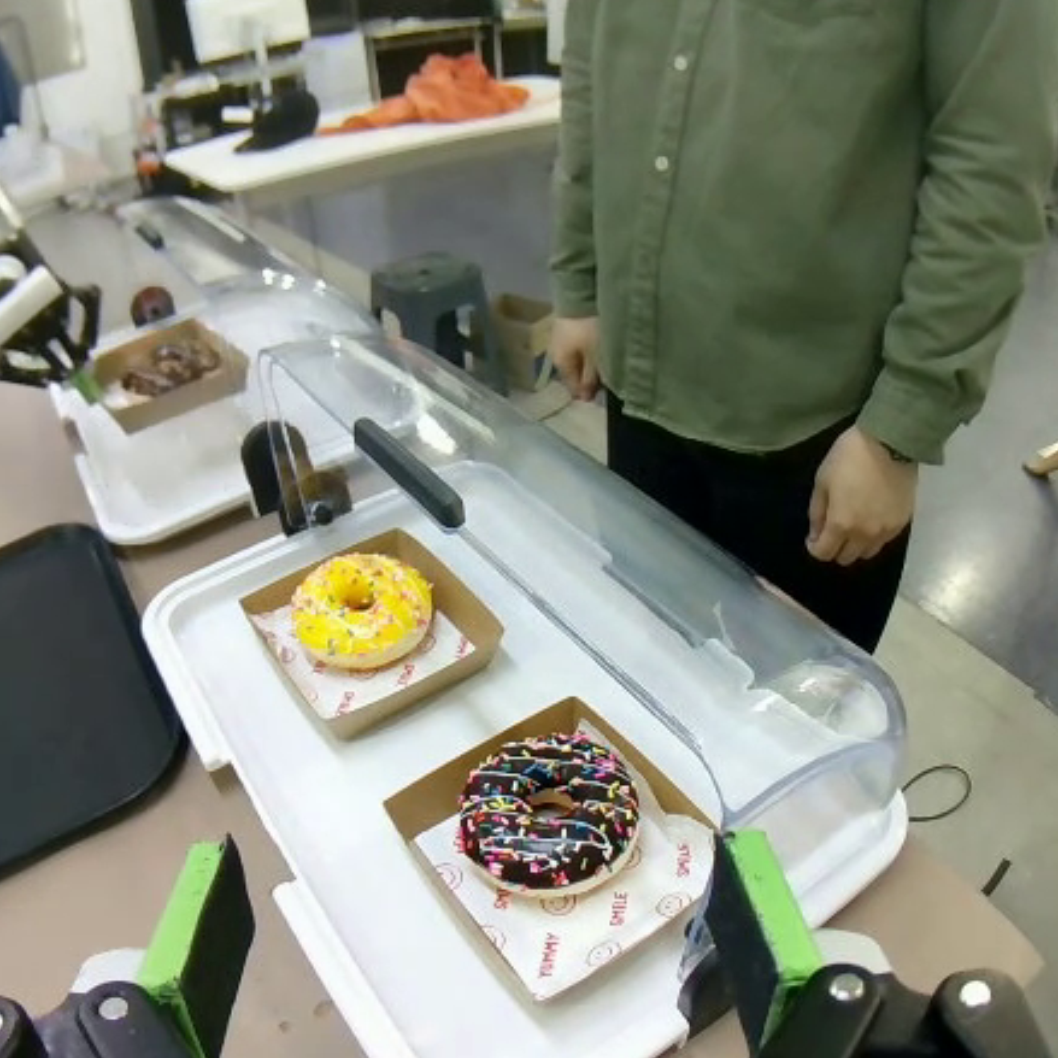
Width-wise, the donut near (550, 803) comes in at 91 millimetres.
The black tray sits 549 millimetres from the camera.
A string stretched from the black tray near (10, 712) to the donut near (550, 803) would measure 404 millimetres.
